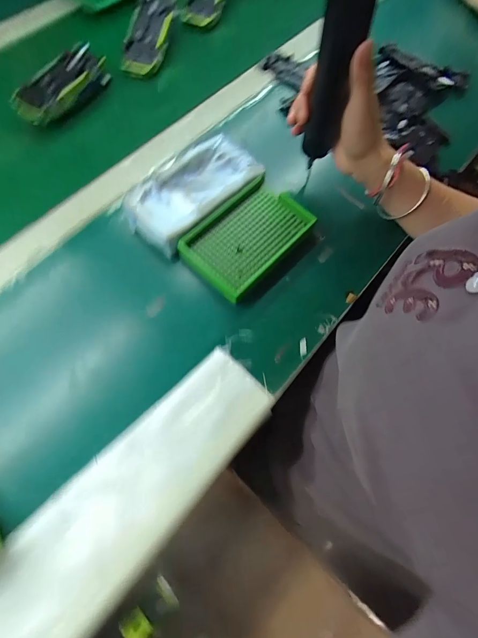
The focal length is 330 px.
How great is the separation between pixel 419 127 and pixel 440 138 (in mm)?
33

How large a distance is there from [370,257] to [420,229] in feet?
0.218

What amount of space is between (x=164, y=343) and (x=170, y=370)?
0.052 m

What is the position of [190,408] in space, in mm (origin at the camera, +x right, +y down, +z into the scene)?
(-47, 88, 321)

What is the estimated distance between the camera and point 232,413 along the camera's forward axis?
1.062 feet

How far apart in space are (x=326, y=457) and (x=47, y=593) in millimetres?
265

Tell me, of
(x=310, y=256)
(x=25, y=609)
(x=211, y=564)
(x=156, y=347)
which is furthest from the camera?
(x=156, y=347)

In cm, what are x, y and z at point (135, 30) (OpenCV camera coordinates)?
(-15.3, -42.5, 48.3)

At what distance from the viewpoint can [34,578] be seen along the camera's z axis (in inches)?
10.35

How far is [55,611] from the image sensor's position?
0.257 m

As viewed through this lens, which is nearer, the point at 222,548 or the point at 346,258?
the point at 346,258

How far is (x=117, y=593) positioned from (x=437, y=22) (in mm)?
985

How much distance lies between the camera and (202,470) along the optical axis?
0.304 metres

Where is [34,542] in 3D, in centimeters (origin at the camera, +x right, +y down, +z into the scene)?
(-17.0, 18.6, 27.3)

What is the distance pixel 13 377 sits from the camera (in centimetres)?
41.9

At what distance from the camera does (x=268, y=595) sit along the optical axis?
0.463 m

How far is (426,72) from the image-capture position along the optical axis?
48.6cm

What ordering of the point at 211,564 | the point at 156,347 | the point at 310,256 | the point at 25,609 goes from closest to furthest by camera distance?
the point at 25,609 < the point at 310,256 < the point at 211,564 < the point at 156,347

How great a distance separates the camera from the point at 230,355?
1.125 ft

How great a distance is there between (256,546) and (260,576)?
3.6 cm

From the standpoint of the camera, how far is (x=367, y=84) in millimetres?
287

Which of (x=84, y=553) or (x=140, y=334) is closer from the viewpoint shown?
(x=84, y=553)
